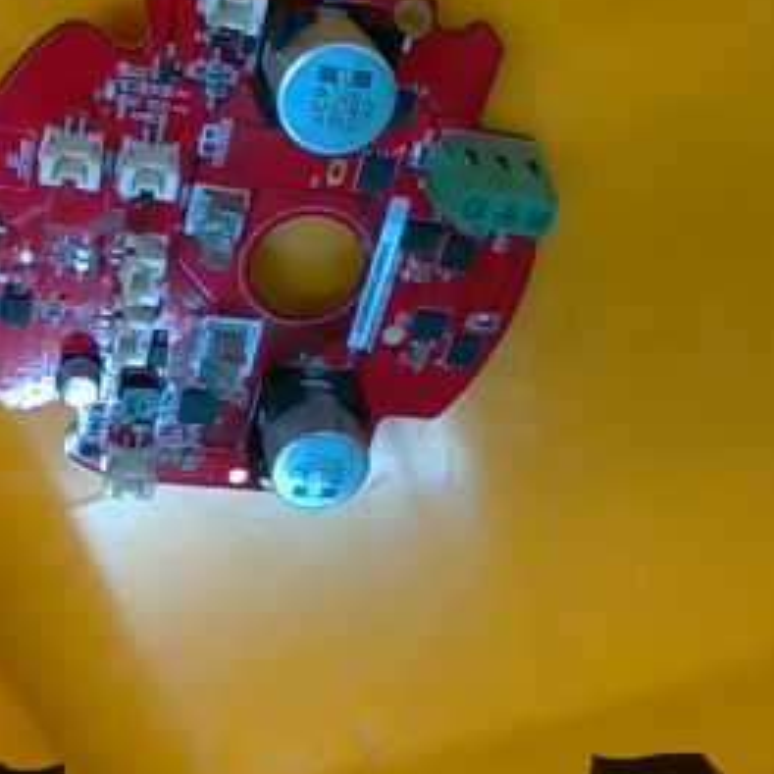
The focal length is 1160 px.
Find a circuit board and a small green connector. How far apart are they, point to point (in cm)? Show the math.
Circuit board: pixel (107, 233), depth ≈ 16.9 cm
Small green connector: pixel (472, 180), depth ≈ 16.5 cm
Offset across the image ≈ 5.3 cm
Depth offset = 16.9 - 16.5 = 0.4 cm
Total distance = sqrt(offset across the image^2 + depth offset^2) = sqrt(5.3^2 + 0.4^2) = 5.3 cm
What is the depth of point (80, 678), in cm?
23.5
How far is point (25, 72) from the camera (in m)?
0.155
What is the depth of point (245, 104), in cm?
16.3
